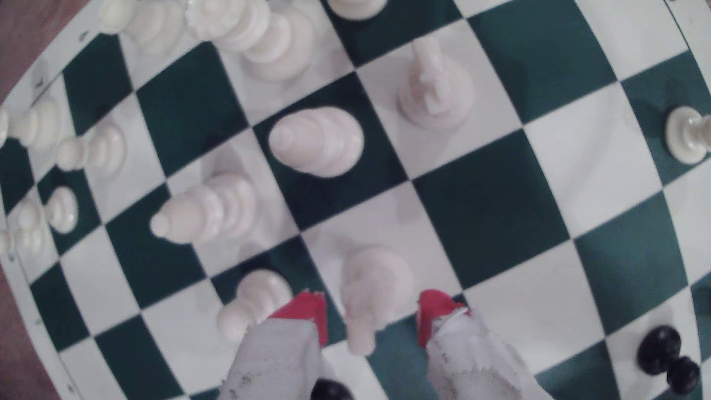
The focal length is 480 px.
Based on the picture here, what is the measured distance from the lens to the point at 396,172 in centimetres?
14.3

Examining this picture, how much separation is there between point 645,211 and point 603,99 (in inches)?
1.55

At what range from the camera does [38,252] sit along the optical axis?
171 mm

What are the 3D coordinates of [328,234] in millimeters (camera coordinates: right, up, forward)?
(-8, -11, 148)

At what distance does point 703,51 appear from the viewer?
0.388 feet

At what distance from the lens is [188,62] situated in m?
0.15

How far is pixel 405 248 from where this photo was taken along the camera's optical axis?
14.4cm

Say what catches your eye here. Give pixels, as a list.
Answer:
- white knight [370,288]

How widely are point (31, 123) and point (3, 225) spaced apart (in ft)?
0.24

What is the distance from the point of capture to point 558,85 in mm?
132

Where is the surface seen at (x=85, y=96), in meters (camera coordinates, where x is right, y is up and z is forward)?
(-0.113, 0.044, 0.163)

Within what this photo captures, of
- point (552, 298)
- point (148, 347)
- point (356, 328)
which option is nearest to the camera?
point (356, 328)

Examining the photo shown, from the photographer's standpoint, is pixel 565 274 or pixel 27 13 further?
pixel 27 13

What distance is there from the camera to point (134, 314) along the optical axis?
16.5cm

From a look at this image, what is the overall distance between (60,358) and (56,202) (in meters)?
0.09

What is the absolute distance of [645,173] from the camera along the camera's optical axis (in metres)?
0.13

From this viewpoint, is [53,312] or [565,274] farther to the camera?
[53,312]

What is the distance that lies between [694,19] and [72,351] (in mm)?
302
